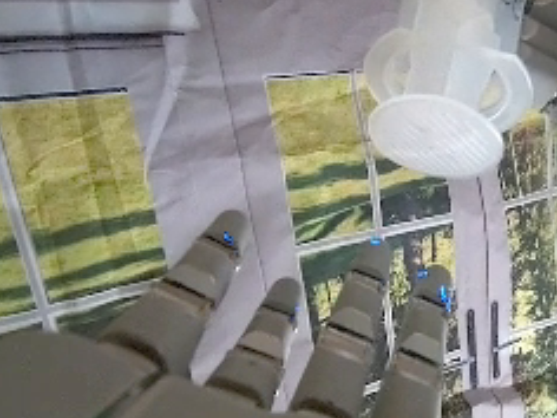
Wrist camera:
In this picture, how far from the camera is the point at (551, 43)?
Answer:
0.241 m
So which is further, the point at (102, 237) or the point at (513, 187)?
Answer:
the point at (513, 187)
Please tell me the depth of the point at (57, 12) as seen from the camera.
Answer:
0.609 m
the camera and the point at (312, 142) more than 2 m apart? Write 1 for yes and 0 for no.
Answer:
0
Determine the distance from the point at (265, 249) to the point at (97, 105).
Answer:
0.220 m
Compute the depth of the point at (97, 105) in camera coordinates.
Answer:
0.616 m
Give the depth of the point at (265, 249) relative to the camera.
Answer:
0.661 m
